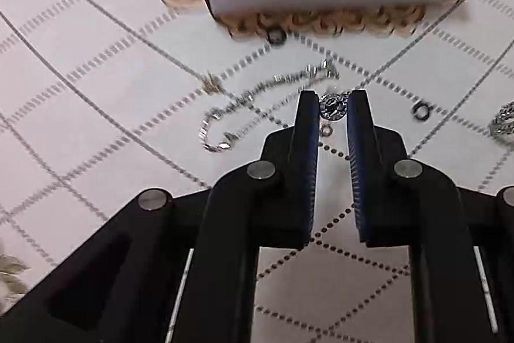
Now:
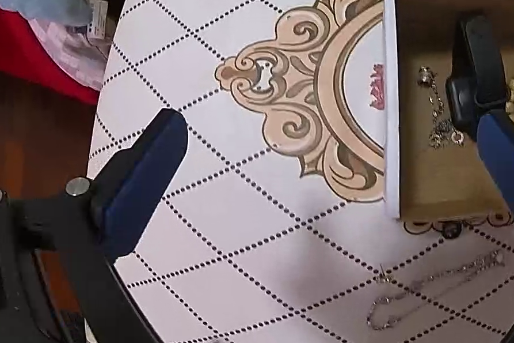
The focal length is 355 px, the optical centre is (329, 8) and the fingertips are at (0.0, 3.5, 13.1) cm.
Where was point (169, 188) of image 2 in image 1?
[23, 21]
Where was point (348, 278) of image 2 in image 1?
[177, 88]
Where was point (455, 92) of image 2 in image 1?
out of view
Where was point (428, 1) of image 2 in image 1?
out of view
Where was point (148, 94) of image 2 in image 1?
out of view
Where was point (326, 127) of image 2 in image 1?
out of view
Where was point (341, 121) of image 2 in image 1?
out of view
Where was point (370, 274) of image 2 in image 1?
[198, 82]
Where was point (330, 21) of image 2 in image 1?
out of view
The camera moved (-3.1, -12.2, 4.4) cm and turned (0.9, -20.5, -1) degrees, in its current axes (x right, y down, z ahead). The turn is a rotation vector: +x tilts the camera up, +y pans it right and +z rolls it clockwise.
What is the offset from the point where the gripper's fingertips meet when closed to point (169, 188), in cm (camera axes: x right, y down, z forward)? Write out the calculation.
Same point in image 1: (23, 21)
Lens distortion: too large to triangulate
Depth by eye ≈ 22.0 cm
Right of the camera ≈ -12.0 cm
Down from the camera ≈ 13.4 cm
From the fingertips = (right, down, depth) - fingertips = (-12.0, 13.4, 22.0) - (0.0, 3.5, 13.1) = (-12.0, 9.9, 8.9) cm
If I closed now, would that point be between the fingertips? no
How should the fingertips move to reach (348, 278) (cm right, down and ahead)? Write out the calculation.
Same point in image 1: (177, 88)
Lens distortion: too large to triangulate
Depth by eye ≈ 18.2 cm
Right of the camera ≈ 1.2 cm
Down from the camera ≈ 17.6 cm
From the fingertips = (right, down, depth) - fingertips = (1.2, 17.6, 18.2) - (0.0, 3.5, 13.1) = (1.2, 14.1, 5.1) cm
If I closed now, would that point be between the fingertips? no
